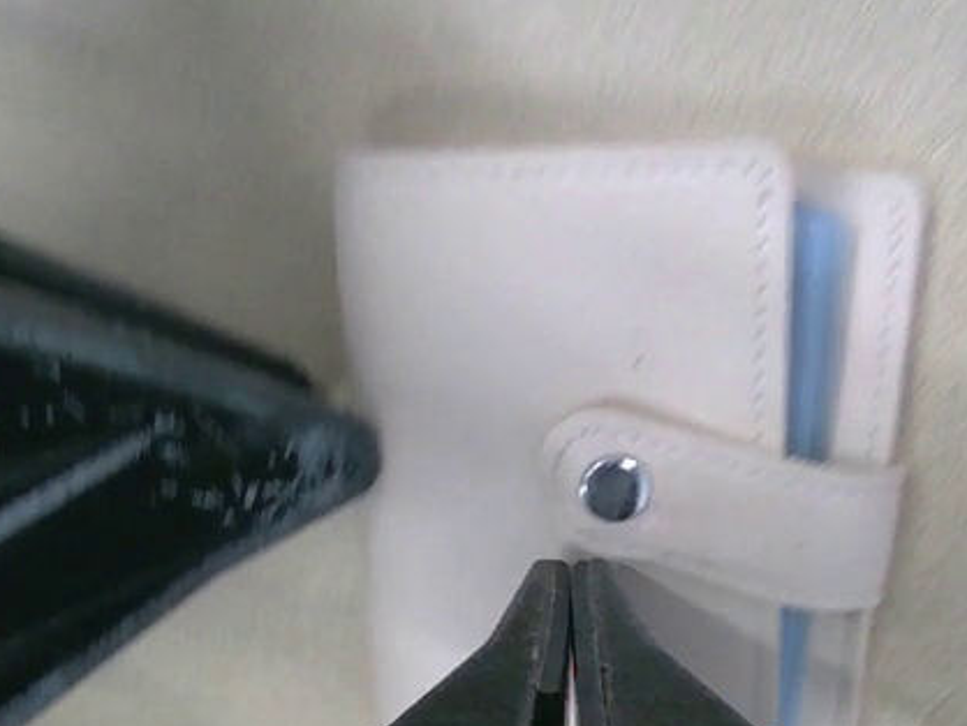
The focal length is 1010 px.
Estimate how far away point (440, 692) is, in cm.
9.4
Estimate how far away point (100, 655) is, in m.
0.13
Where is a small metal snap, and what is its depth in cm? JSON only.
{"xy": [614, 489], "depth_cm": 14.7}
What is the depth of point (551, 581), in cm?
13.4
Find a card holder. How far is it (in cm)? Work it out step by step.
Position in the image: (558, 273)
Endpoints: (369, 414), (892, 456)
Size in the image = sqrt((892 - 369)**2 + (456 - 414)**2) = 525 px
True size ~ 8.0 cm
Depth = focal length * true size / size in the image = 1010 * 8.0 / 525 = 15.4 cm
